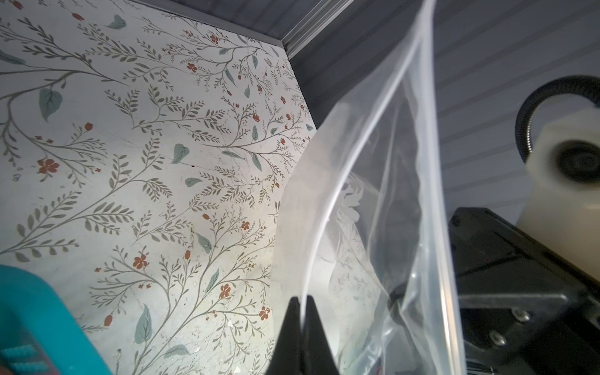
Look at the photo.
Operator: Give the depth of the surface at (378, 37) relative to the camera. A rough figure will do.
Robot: It's about 51 centimetres away.
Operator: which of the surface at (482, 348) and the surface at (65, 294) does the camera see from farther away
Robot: The surface at (65, 294) is deeper.
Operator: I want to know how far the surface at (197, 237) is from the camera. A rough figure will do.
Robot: Roughly 27 centimetres from the viewpoint.
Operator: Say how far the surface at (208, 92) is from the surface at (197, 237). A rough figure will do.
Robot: Around 22 centimetres, point to point.
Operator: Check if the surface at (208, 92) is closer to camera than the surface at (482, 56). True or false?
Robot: true
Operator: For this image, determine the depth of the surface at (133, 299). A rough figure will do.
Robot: It's about 21 centimetres away.
